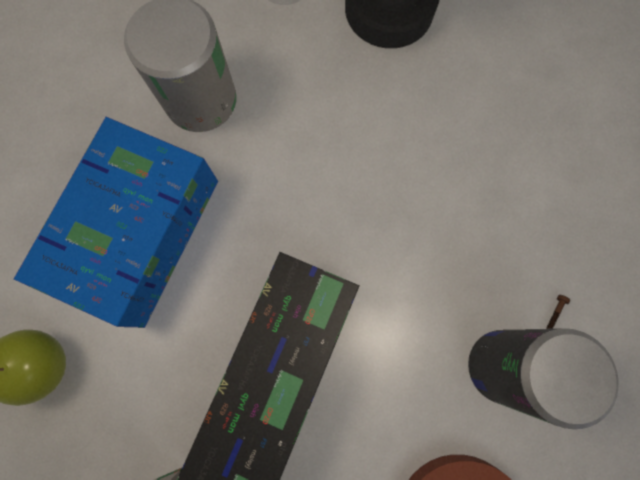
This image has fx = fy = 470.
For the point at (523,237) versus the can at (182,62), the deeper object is the point at (523,237).
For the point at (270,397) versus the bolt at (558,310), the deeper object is the bolt at (558,310).
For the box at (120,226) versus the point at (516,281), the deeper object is the point at (516,281).
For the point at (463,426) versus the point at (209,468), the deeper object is the point at (463,426).
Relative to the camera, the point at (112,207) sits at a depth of 39.4 centimeters.
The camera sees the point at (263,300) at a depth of 37.5 centimeters.
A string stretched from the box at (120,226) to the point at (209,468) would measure 20.3 centimeters.
